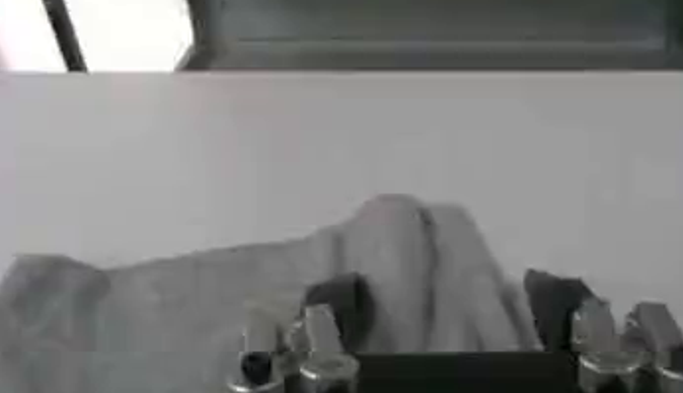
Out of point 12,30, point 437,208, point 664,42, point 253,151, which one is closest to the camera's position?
point 437,208

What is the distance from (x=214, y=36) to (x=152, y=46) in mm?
376

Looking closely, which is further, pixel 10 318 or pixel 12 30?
pixel 12 30

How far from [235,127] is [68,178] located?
0.07 metres

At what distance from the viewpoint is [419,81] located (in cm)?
34.5

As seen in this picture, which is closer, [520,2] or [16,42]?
[520,2]

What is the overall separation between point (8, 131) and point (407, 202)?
205mm

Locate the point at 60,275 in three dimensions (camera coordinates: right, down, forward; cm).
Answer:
(-9.8, 2.7, 24.9)

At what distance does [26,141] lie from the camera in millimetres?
331

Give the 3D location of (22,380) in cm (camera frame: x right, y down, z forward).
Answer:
(-9.6, 5.6, 21.9)

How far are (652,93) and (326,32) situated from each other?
1.03m

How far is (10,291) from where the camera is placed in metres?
0.24

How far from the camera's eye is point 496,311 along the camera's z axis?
21.3 centimetres

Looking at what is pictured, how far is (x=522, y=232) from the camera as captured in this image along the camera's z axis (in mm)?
249

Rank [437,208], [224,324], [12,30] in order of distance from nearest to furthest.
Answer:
[224,324], [437,208], [12,30]

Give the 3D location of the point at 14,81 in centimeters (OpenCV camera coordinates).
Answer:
(-17.5, -6.3, 37.8)

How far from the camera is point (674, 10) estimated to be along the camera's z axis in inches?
44.70

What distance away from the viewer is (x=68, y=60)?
867 mm

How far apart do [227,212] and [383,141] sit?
78mm

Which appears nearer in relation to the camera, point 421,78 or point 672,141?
point 672,141

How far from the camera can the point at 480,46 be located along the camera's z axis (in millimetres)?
1250

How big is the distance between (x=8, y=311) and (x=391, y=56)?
110.5cm

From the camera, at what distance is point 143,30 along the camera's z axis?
1.63 metres
